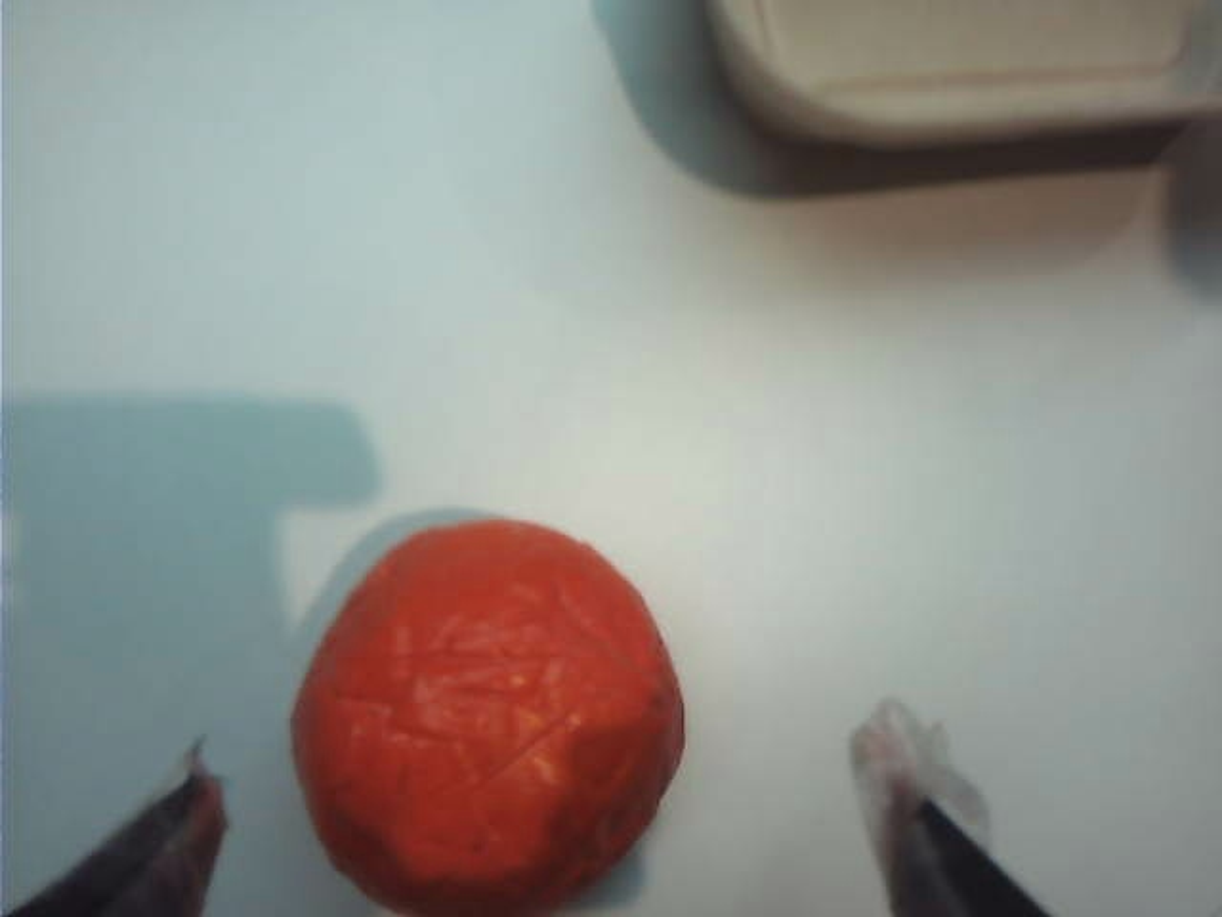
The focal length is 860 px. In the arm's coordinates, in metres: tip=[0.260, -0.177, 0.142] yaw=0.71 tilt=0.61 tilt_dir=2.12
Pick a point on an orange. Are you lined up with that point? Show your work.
Orange: at (491, 717)
Going straight down, the gripper lands at: (537, 726)
Offset right in the picture ≈ -0.007 m
Offset up in the picture ≈ 0.001 m
Picture right, in the arm's axes = (cos(yaw), sin(yaw)) = (cos(0.71), sin(0.71)) = (0.758, 0.652)
Picture up, in the arm's axes = (-sin(yaw), cos(yaw)) = (-0.652, 0.758)
Move = offset right * picture right + offset up * picture up = -0.007 * (0.758, 0.652) + 0.001 * (-0.652, 0.758) = (-0.006, -0.004) m
New position = tip + move = (0.260, -0.177) + (-0.006, -0.004) = (0.254, -0.181) m
Distance to move = sqrt((-0.006)^2 + (-0.004)^2) = 0.007 m
Lined up (within 0.02 m)? 0.007 < 0.02, so yes
